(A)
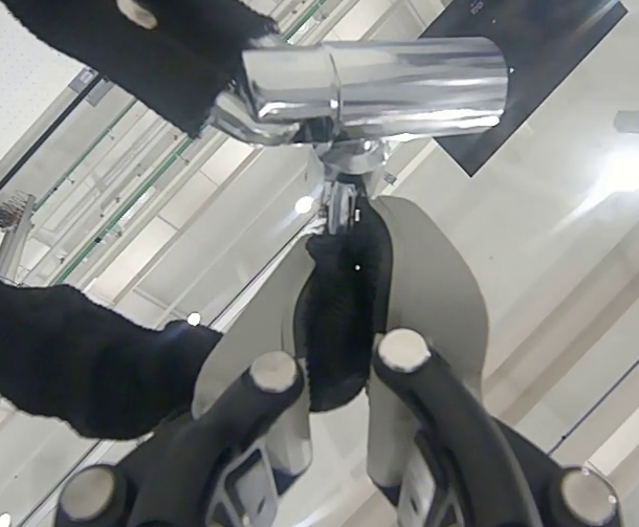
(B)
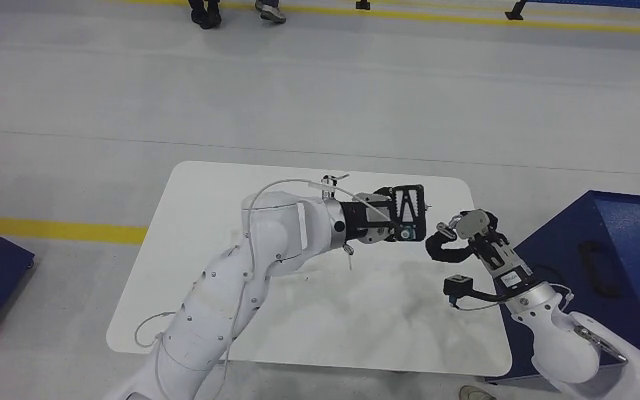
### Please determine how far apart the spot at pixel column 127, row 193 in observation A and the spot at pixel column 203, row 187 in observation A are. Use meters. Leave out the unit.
0.83

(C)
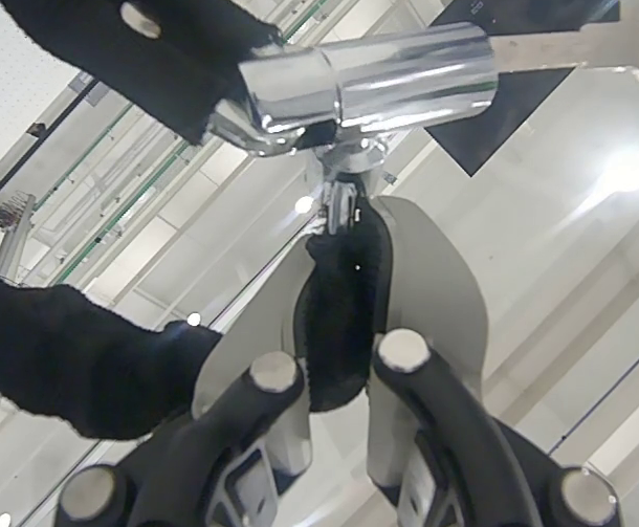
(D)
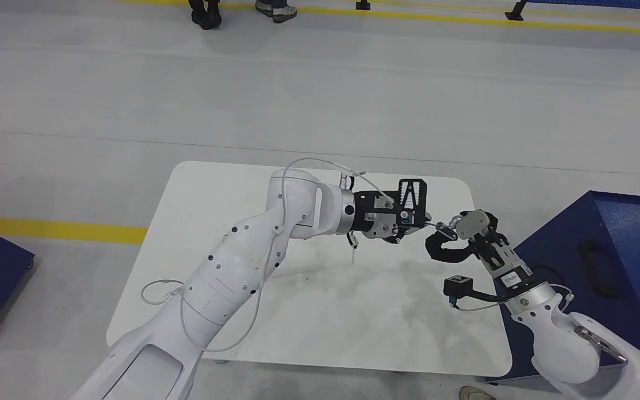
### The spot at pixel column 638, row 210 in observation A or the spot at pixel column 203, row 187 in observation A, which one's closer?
spot at pixel column 638, row 210 in observation A

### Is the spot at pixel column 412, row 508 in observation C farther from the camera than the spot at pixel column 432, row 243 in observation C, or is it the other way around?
spot at pixel column 432, row 243 in observation C

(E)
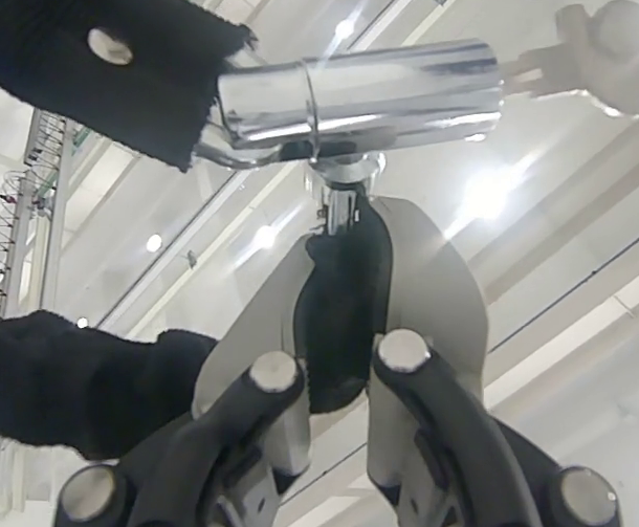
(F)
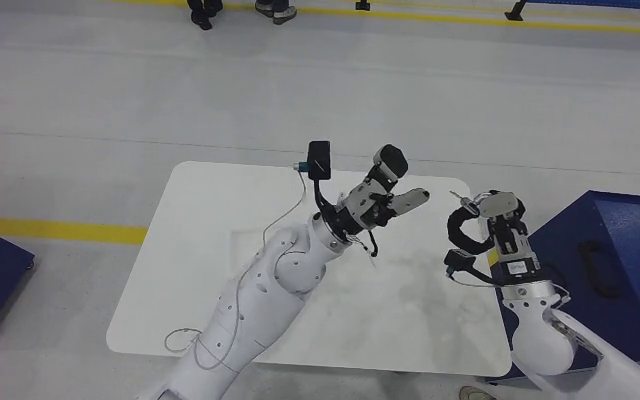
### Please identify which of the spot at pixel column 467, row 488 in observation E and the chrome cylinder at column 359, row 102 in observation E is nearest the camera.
spot at pixel column 467, row 488 in observation E

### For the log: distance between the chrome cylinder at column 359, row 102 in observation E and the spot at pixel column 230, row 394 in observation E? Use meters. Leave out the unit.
0.06

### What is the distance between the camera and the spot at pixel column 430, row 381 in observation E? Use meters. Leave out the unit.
0.08

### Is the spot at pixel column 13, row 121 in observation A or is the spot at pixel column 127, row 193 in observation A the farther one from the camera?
spot at pixel column 127, row 193 in observation A

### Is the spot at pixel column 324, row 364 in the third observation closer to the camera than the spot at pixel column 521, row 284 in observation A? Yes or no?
Yes

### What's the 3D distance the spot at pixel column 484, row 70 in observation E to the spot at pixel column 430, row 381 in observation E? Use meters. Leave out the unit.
0.06

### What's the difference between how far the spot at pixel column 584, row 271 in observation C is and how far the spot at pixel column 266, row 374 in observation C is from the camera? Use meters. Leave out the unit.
3.51

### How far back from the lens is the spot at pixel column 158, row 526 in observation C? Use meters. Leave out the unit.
0.07

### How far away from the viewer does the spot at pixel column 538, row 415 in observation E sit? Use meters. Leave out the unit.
4.15

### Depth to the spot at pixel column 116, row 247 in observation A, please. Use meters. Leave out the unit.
5.58

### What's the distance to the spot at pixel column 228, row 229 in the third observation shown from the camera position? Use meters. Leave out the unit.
5.76

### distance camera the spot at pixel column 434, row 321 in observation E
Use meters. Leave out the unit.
0.10

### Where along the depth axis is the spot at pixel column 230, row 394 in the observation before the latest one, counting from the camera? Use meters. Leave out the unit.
0.08

